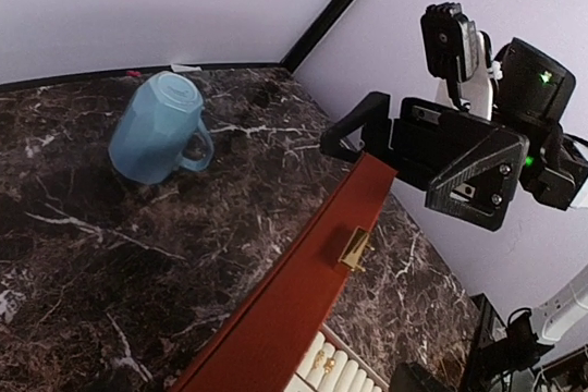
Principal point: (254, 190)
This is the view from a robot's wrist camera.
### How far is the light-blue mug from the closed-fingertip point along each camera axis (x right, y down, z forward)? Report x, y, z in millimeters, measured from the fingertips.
(-94, -124, 260)

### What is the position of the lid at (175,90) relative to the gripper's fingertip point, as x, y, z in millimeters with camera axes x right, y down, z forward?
(-83, -155, 270)

